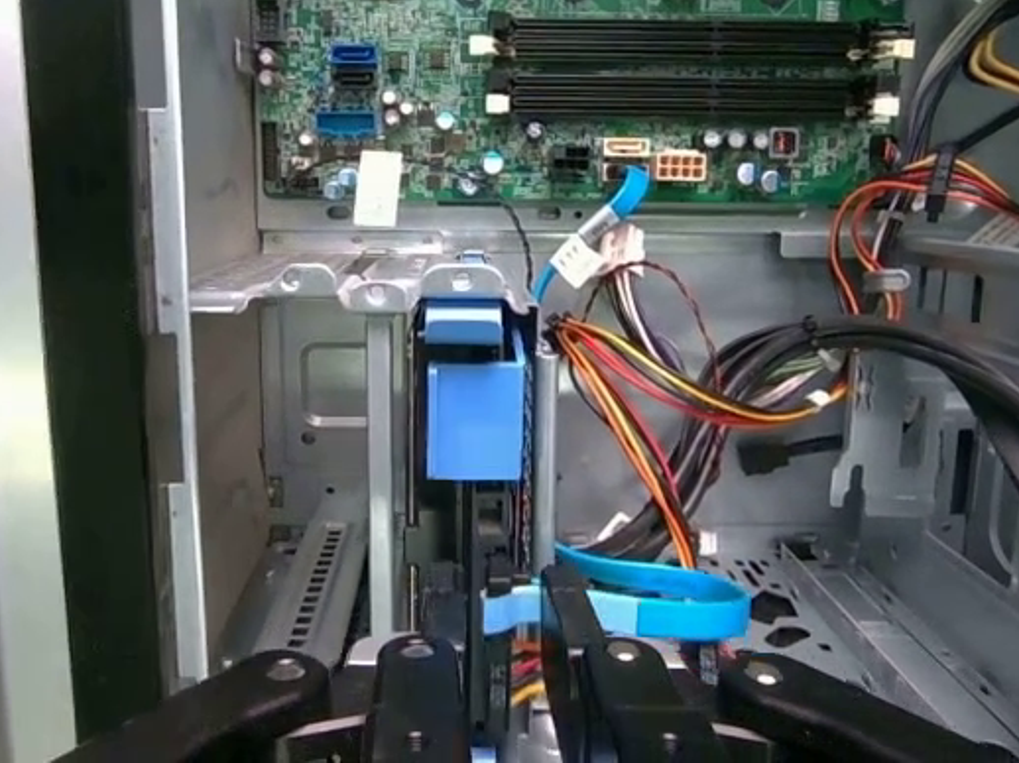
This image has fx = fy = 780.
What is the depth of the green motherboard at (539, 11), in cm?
29.5
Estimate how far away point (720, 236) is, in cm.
31.5
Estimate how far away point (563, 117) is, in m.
0.295
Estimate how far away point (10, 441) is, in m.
0.339
